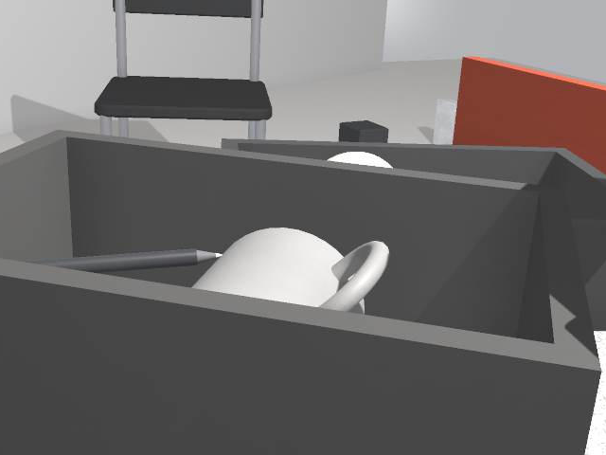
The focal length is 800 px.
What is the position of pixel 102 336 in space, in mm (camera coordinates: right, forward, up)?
(-72, 286, -39)

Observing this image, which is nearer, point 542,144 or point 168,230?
point 168,230

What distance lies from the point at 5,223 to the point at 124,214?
77 mm

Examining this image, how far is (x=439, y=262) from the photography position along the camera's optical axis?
0.44 m

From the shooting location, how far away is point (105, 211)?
0.49m

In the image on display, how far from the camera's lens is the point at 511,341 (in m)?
0.26

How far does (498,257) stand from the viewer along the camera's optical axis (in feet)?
1.43

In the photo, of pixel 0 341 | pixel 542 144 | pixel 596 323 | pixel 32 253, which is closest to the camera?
pixel 0 341

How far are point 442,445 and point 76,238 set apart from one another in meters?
0.30

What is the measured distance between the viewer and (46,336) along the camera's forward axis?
0.29 m

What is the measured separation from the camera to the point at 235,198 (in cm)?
46.2

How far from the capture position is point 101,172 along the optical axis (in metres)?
0.48

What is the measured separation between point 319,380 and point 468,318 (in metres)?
0.20

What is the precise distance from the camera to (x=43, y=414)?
0.30 metres

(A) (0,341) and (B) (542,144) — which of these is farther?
(B) (542,144)

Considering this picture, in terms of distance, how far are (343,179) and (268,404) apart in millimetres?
189

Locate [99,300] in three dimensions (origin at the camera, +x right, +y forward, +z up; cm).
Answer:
(-7.2, 28.2, -2.6)

